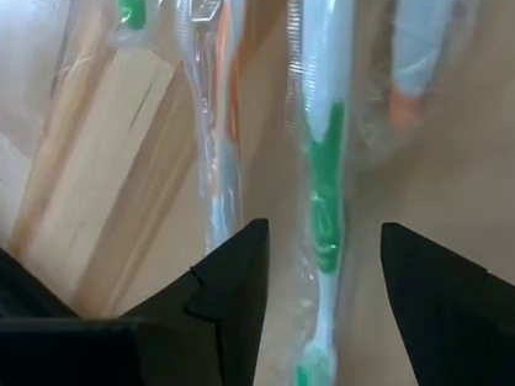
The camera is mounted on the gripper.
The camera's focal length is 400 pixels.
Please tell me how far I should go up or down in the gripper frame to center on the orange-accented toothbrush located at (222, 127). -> 1.0 inches up
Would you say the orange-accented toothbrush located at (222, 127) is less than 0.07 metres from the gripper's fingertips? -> Yes
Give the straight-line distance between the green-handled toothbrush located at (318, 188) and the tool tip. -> Around 0.5 inches
